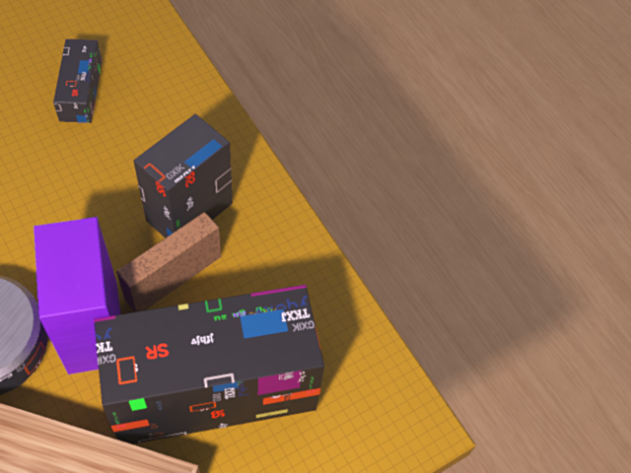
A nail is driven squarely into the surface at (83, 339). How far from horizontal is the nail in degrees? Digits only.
0
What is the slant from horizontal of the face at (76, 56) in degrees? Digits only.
0
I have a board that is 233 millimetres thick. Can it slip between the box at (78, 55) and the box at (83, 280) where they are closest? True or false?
false
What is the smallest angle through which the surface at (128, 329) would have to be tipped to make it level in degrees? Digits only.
0
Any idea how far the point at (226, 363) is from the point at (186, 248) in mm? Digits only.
116
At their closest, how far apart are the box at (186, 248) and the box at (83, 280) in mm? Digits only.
4
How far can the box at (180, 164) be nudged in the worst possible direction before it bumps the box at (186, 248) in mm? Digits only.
10
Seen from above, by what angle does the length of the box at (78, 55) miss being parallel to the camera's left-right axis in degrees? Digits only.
90
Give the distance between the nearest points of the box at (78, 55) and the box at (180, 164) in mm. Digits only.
105
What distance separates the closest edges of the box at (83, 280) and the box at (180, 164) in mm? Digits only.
52
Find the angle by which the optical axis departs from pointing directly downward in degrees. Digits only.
30
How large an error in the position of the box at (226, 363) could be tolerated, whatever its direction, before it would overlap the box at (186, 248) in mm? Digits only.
38
